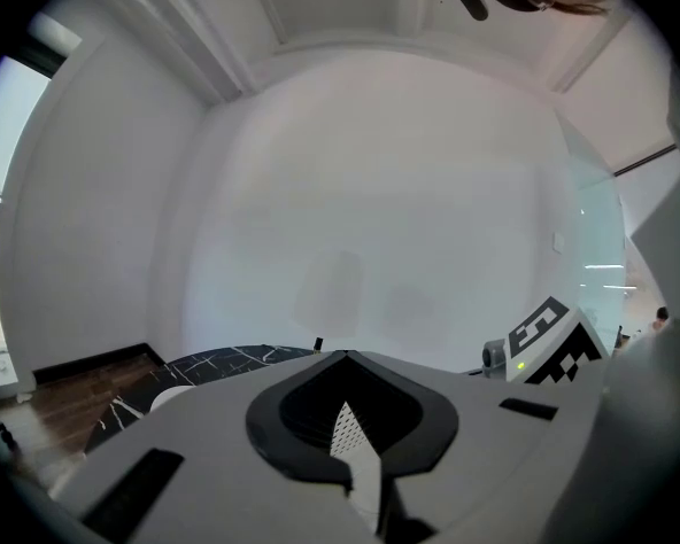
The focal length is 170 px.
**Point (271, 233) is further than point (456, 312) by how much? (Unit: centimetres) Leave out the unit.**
10.9

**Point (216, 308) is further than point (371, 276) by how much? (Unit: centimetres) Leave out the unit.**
11.1

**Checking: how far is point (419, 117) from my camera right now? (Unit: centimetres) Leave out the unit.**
59.2

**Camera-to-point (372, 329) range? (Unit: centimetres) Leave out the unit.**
63.9

